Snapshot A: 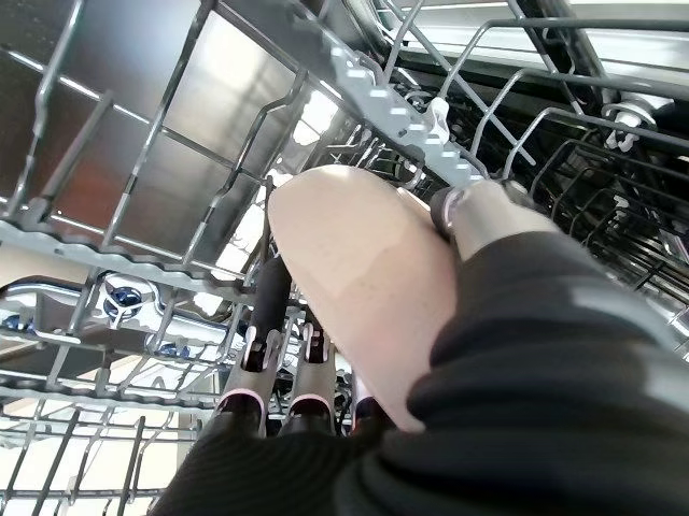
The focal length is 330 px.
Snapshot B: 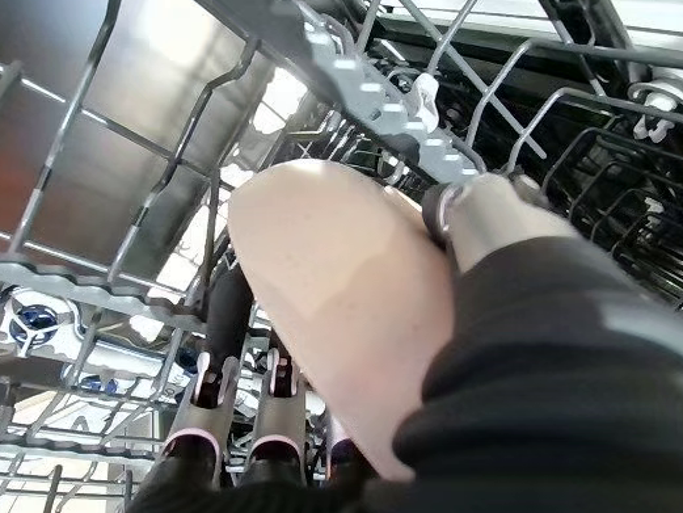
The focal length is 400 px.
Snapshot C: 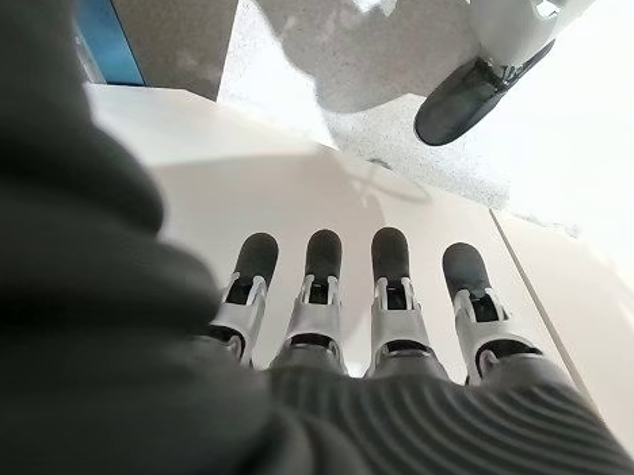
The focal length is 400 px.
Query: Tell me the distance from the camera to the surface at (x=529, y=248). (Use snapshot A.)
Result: approx. 6.2 cm
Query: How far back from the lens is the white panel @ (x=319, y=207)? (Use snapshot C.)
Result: approx. 29.0 cm
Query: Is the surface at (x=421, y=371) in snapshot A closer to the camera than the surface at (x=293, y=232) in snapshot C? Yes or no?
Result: yes
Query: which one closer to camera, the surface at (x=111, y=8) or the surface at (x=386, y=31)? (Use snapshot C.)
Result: the surface at (x=111, y=8)
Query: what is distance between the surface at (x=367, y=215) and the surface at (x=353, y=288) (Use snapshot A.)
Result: approx. 2.2 cm
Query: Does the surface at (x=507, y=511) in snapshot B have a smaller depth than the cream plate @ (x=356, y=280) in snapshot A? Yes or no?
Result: yes
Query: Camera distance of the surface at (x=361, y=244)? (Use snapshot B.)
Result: approx. 8.5 cm
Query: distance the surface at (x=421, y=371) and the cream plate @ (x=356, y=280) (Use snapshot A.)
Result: approx. 2.6 cm
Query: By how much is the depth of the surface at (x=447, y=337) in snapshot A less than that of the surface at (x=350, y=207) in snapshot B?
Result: 3.1 cm
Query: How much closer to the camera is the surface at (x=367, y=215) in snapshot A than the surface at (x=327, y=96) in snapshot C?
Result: 45.9 cm
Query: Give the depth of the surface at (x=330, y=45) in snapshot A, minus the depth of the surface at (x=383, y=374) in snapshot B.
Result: 2.4 cm
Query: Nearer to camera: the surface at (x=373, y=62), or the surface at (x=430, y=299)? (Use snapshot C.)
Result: the surface at (x=430, y=299)
